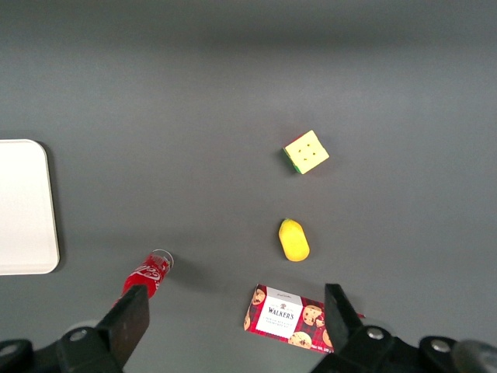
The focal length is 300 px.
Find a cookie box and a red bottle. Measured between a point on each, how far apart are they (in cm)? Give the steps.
Cookie box: pixel (280, 315), depth ≈ 58.0 cm
Red bottle: pixel (152, 271), depth ≈ 51.3 cm
Offset in the image plane ≈ 24.9 cm
Depth offset = 58.0 − 51.3 = 6.7 cm
Straight-line distance = √(offset in the image plane² + depth offset²) = √(24.9² + 6.7²) = 25.8 cm
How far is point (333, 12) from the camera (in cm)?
54.4
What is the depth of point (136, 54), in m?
0.551
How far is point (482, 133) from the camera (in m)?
0.576
